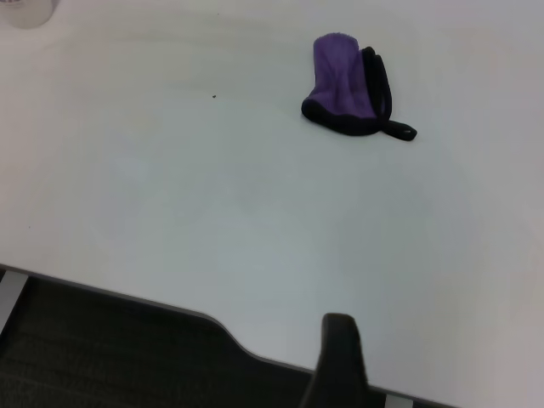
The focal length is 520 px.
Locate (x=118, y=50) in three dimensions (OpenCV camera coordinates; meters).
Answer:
(-0.176, -0.187, 0.618)

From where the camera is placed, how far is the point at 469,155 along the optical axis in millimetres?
549

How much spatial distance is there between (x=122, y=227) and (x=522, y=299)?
384 millimetres

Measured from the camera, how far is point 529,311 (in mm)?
474

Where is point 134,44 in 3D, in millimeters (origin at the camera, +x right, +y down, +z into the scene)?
(-158, -196, 622)

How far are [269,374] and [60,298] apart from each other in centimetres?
49.5

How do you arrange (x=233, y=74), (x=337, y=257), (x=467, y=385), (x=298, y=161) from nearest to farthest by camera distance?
(x=467, y=385) → (x=337, y=257) → (x=298, y=161) → (x=233, y=74)

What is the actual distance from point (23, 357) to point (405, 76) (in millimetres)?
1022

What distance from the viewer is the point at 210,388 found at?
43.50 inches

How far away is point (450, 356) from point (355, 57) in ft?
1.090

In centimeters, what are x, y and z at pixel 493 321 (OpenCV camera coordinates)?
(20.3, 10.2, 47.0)

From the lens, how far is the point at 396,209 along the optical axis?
521 millimetres

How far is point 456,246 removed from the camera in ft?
1.648

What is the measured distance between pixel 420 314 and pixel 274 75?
31.0cm

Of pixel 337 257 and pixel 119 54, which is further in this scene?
pixel 119 54

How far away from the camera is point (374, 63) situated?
0.583 metres

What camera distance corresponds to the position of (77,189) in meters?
0.534

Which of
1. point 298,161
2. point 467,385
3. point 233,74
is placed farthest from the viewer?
point 233,74

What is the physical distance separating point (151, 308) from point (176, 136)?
57.1 cm

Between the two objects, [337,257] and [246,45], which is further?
[246,45]

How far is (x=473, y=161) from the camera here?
54.5 centimetres

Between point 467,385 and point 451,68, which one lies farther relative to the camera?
point 451,68

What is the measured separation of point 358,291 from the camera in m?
0.483
